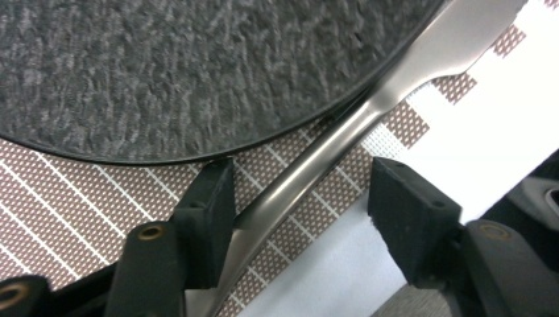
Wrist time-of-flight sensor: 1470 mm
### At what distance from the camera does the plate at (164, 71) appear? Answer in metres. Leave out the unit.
0.095

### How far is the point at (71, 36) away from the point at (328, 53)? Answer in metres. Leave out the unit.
0.086

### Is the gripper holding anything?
The gripper's open jaws are on either side of a metal utensil's handle, but a firm grip isn't clear.

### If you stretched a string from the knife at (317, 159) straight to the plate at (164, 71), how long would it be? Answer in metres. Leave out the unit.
0.060

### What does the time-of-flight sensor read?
1470 mm

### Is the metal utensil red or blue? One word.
Silver

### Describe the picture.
A black gripper is positioned around a shiny metal utensil beside a dark, speckled round object on a brown and white patterned surface.

